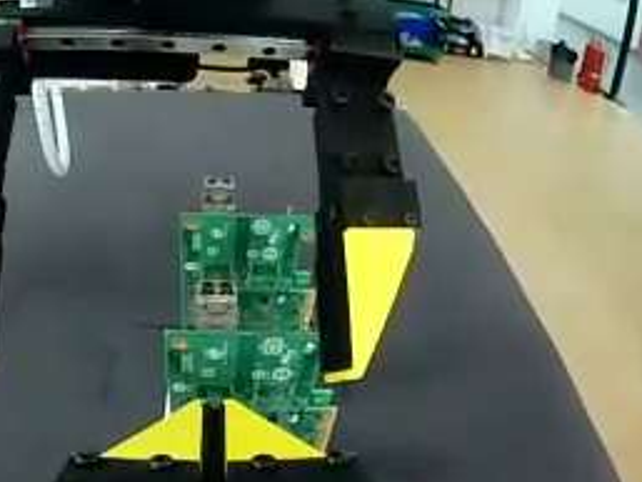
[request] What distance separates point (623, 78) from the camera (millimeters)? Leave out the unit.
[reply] 3837
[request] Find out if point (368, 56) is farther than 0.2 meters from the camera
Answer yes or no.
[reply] No.
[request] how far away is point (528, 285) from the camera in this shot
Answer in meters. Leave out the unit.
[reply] 1.700
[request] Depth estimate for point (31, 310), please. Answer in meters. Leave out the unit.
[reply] 0.360
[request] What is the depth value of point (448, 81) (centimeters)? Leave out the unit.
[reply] 345.7
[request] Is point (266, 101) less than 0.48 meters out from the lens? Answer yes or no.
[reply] No.
